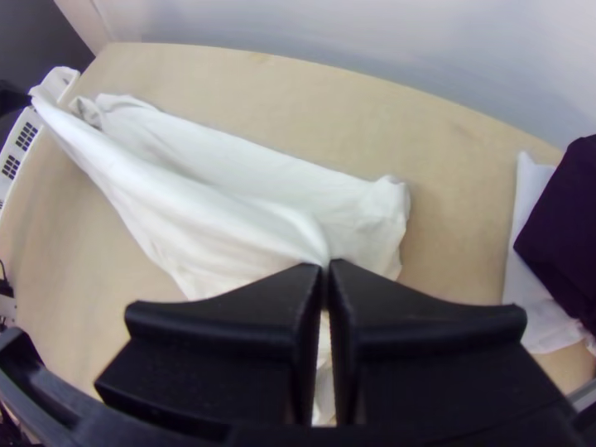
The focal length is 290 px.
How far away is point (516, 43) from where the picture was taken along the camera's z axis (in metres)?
0.241

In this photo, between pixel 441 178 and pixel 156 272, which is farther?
pixel 156 272

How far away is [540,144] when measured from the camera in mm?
244

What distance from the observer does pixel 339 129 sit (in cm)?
30.5

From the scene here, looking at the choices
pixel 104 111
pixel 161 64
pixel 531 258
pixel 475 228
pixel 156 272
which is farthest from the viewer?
pixel 161 64

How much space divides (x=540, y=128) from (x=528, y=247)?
327mm

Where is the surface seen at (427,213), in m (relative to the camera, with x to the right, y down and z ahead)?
(0.126, -0.007, 0.257)

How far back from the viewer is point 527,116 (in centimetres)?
33.5

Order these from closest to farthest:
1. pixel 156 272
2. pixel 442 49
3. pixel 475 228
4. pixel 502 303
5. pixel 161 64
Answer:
pixel 502 303 → pixel 475 228 → pixel 156 272 → pixel 442 49 → pixel 161 64

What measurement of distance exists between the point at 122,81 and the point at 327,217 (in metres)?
0.516

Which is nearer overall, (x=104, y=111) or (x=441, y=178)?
(x=441, y=178)

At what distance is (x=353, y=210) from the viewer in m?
0.254

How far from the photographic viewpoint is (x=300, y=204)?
0.930ft

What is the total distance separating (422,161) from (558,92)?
28.7cm

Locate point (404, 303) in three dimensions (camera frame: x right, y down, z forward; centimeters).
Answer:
(2.2, 1.7, 5.5)

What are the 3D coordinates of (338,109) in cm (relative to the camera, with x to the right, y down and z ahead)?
(4.7, -13.4, 31.4)

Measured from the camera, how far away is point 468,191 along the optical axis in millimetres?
253

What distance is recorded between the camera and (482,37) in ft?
0.890

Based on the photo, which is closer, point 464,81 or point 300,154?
point 300,154

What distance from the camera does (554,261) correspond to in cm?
15.6

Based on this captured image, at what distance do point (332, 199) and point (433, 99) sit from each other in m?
0.181

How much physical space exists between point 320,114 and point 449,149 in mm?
155

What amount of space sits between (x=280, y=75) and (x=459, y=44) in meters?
0.272
